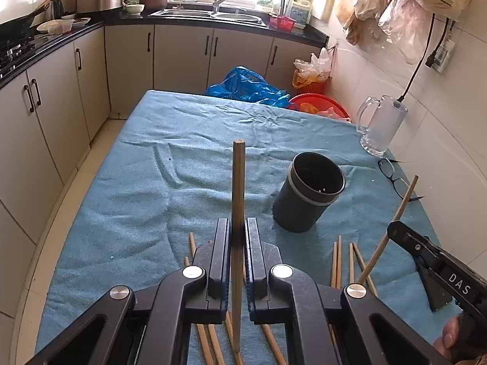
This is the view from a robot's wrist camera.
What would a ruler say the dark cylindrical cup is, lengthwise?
It measures roughly 12.3 cm.

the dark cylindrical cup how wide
My estimate is 6.9 cm.

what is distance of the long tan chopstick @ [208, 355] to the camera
19.7 cm.

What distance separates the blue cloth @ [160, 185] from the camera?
The depth is 36.8 cm.

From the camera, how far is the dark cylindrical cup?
Roughly 29.4 cm from the viewpoint.

